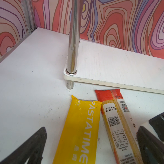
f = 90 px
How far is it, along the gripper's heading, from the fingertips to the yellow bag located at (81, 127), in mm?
80 mm
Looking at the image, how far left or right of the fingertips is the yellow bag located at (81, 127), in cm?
left: 2.1 cm
